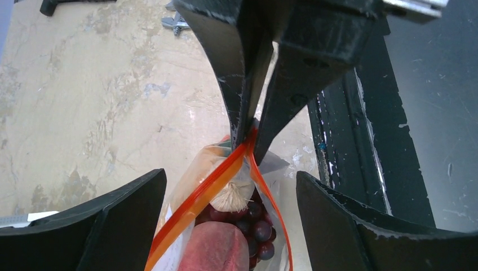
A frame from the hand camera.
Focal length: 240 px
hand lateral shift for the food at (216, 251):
0.014 m to the left
